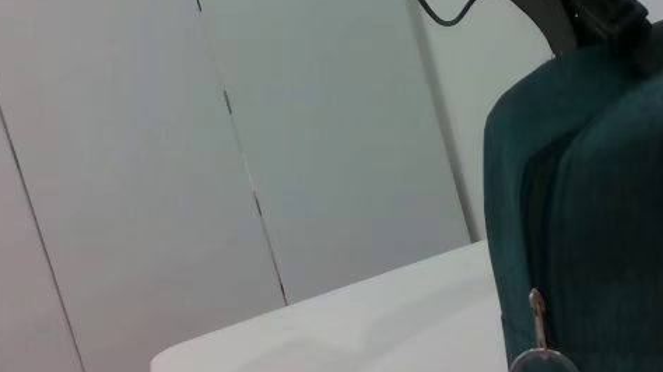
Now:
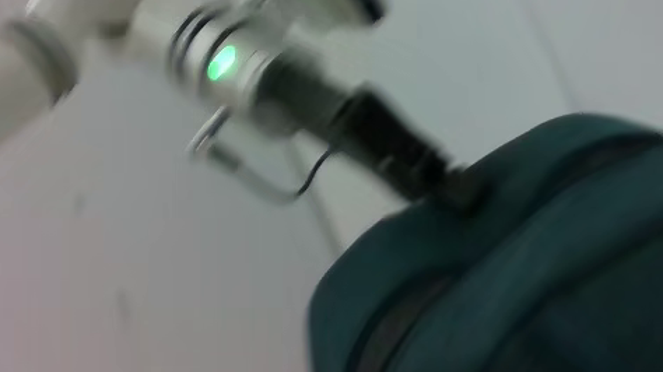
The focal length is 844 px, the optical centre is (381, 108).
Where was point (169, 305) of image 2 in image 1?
[265, 105]
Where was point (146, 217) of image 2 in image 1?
[255, 17]
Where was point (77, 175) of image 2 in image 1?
out of view
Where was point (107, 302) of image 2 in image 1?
[208, 91]
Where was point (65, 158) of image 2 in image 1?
out of view
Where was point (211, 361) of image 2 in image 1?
[296, 165]
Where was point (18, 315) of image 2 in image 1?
[126, 85]
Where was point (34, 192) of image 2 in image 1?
out of view
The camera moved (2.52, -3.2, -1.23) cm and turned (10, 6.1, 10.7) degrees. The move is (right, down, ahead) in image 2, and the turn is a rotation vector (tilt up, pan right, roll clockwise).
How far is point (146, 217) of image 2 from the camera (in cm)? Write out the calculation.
Match in image 1: (255, 17)
Lens distortion: small
Without the rotation = (255, 17) rotated by (-10, -6.1, -10.7) degrees = (161, 198)
Parallax in y = 198 - 217 = -19 px
Pixels from centre = 198 - 108 = 90 px
Depth = (focal length * move down - pixels from centre * move ahead) / parallax = (844 * (-3.2) - 90 * (-1.23)) / (-19) = (-2700.8 - (-110.7)) / (-19) = -2590.1 / (-19) = 136.3 cm
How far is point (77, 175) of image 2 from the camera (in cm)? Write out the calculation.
Match in image 1: out of view, so can't triangulate
Depth: about 135.8 cm
